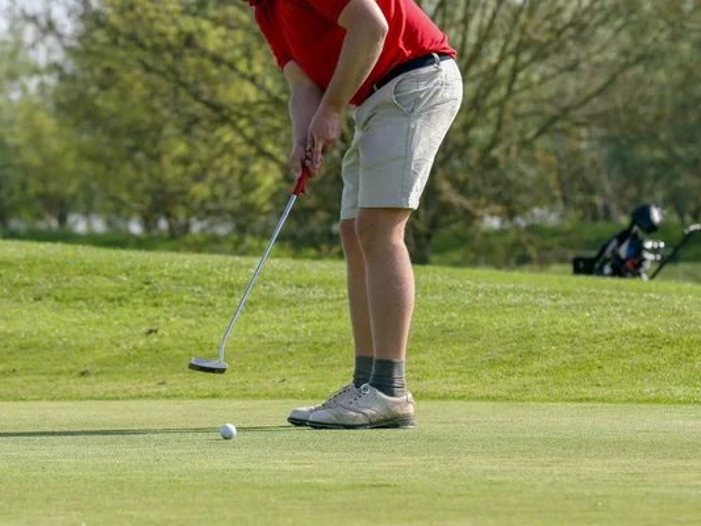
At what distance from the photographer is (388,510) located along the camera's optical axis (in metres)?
5.70

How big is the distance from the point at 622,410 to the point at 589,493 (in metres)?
6.43

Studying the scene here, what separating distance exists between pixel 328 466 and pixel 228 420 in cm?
441

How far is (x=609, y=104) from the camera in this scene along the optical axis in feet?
172

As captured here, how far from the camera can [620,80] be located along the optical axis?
2128 inches

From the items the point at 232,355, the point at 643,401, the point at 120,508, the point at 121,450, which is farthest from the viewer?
the point at 232,355

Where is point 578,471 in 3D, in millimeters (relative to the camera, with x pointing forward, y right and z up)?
(7016, 592, -542)

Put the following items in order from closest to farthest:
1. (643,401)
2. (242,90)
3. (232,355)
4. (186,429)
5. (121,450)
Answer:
(121,450)
(186,429)
(643,401)
(232,355)
(242,90)

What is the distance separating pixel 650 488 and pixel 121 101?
65291 mm

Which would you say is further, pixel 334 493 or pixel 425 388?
pixel 425 388

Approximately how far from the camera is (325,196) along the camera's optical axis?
51937mm

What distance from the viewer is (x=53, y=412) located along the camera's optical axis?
1323cm

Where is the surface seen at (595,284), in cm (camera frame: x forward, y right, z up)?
(3027, 274, -24)

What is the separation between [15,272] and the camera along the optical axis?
94.3 ft

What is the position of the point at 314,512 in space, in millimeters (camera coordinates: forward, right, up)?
(5691, -75, -526)

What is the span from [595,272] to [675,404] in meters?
25.7

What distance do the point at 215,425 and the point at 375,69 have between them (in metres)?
1.62

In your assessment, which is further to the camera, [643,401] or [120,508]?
[643,401]

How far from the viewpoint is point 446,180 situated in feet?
164

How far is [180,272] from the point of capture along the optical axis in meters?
28.4

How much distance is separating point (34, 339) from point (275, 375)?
391 centimetres

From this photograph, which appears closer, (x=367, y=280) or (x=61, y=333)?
(x=367, y=280)

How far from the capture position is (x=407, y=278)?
35.9ft
